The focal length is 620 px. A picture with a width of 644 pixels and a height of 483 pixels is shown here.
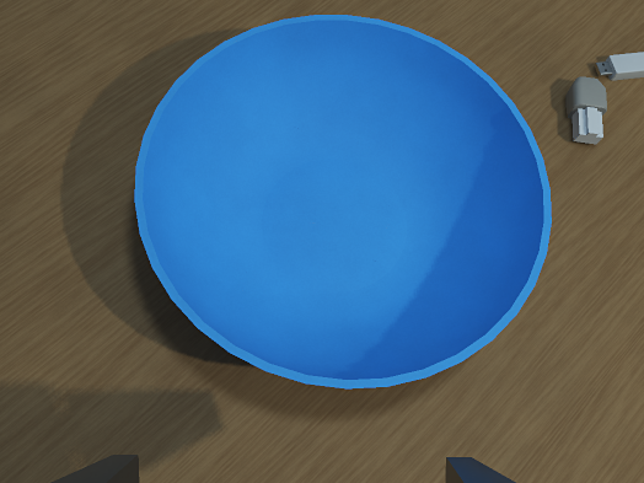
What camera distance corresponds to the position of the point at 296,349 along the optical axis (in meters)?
0.238

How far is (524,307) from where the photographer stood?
0.907ft

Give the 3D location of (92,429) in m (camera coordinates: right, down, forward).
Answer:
(-0.089, 0.073, 0.240)

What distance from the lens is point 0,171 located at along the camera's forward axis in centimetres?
27.9

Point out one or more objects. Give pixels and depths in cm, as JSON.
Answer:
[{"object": "plug", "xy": [586, 109], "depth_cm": 30.7}, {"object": "bowl", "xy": [343, 202], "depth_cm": 28.4}]

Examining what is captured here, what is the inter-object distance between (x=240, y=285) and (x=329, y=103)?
0.097 m

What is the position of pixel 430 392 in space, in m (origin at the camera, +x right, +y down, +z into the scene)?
(0.045, 0.062, 0.258)

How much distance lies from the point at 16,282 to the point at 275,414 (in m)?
0.123

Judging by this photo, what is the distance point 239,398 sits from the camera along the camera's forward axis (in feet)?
0.819

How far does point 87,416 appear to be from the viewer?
0.242 m

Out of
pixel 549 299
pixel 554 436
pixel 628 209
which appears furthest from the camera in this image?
pixel 628 209

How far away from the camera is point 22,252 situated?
26.5 cm

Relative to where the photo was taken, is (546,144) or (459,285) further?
(546,144)

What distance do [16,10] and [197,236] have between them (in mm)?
164

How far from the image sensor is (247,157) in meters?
0.283

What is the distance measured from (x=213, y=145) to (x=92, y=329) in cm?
9.3

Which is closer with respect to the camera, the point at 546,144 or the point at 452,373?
the point at 452,373

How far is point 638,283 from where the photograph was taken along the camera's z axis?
28.6 centimetres
